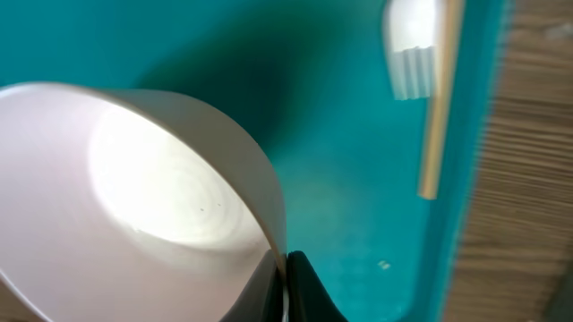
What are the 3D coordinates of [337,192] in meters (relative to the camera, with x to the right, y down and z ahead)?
(0.034, 0.021, 0.185)

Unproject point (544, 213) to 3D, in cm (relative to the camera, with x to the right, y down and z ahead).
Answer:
(15.9, 3.3, 17.5)

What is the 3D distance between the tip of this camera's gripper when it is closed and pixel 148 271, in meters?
0.084

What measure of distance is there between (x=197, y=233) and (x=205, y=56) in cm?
9.7

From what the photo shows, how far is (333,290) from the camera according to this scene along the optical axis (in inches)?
8.54

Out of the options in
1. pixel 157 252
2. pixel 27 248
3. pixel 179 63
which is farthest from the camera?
pixel 179 63

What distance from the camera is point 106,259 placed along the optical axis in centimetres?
13.7

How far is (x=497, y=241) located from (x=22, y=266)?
255 millimetres

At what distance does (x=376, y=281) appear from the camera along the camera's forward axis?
208 millimetres

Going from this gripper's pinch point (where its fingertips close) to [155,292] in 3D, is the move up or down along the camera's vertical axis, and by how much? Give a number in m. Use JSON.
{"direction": "down", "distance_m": 0.028}

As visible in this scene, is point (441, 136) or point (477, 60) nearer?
point (477, 60)

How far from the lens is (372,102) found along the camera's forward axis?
0.526 feet

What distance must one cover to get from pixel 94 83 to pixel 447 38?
0.201 m

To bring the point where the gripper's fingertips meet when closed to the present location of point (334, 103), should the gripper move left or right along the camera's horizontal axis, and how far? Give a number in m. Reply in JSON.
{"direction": "right", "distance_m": 0.028}

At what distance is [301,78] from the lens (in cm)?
16.1

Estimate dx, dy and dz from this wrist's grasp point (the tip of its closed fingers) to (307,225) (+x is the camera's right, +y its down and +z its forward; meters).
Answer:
(0.016, 0.010, 0.102)

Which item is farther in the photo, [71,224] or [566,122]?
[566,122]

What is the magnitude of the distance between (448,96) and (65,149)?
0.595ft

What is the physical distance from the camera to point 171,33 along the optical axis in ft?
0.529

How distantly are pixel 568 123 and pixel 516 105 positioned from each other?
29mm

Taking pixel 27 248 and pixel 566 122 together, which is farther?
pixel 566 122

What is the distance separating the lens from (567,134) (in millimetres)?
156

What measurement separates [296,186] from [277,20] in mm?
98

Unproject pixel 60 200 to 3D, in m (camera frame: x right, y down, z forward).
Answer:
(-0.098, 0.018, 0.126)

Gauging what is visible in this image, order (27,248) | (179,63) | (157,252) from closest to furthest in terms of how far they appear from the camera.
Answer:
(27,248) < (157,252) < (179,63)

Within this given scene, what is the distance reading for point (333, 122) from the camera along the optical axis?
0.550 feet

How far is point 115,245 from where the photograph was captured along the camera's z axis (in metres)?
0.141
